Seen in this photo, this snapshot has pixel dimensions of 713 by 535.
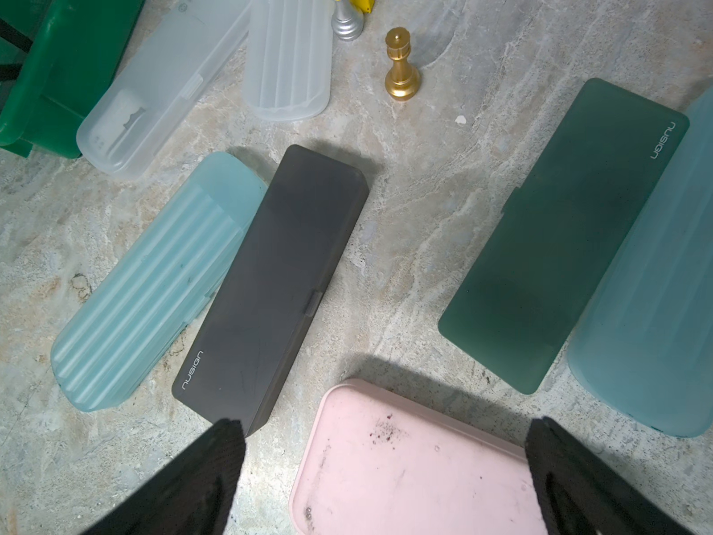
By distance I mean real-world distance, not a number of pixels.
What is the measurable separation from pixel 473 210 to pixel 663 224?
0.380ft

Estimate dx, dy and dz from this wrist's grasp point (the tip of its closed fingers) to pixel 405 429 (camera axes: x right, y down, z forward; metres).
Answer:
(0.024, 0.041, 0.085)

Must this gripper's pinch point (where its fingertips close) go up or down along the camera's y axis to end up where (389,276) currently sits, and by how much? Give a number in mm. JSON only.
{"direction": "up", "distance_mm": 44}

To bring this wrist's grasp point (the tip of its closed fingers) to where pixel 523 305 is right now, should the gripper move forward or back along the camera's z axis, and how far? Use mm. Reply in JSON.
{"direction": "forward", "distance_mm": 88}

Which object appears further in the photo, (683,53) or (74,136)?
(74,136)

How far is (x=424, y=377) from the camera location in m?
0.21

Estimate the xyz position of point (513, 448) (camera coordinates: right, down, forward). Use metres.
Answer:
(0.097, 0.104, 0.179)

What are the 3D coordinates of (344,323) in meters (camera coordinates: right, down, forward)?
(-0.008, 0.040, 0.232)

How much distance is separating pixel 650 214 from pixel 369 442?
223mm

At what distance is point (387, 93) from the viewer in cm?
25.4

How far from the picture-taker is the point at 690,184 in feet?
0.58

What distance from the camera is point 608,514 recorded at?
0.06 metres

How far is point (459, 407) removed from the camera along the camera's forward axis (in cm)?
20.3

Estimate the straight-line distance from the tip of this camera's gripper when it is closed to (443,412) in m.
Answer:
0.13

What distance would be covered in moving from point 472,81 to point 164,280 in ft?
0.97

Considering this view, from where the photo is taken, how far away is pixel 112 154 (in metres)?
0.29

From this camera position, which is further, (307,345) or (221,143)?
(221,143)

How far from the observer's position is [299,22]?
0.899 ft

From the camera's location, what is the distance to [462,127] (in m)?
0.23

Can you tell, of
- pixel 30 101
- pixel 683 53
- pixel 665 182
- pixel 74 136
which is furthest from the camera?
pixel 74 136

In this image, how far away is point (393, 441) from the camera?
0.18 meters

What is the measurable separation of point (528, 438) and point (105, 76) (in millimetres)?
457

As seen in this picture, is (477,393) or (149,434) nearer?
(477,393)

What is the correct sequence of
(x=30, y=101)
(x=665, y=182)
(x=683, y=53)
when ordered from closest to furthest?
(x=665, y=182)
(x=683, y=53)
(x=30, y=101)

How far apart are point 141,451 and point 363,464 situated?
7.62 inches

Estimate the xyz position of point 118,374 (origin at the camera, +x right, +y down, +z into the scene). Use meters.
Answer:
(-0.188, 0.079, 0.252)

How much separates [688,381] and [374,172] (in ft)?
0.78
